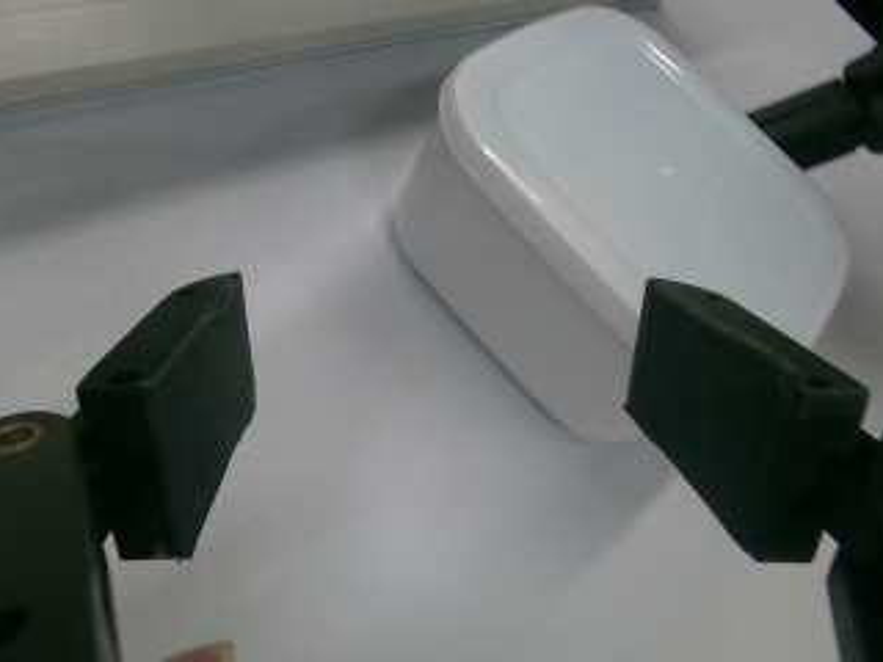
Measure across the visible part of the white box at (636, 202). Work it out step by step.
Actual span ~ 11.7 cm
Edges: (491, 349), (732, 107)
Span in pixels = sqrt((732 - 491)**2 + (349 - 107)**2) = 342 px
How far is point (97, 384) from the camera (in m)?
0.071
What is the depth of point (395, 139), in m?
0.235
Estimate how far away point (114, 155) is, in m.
0.187
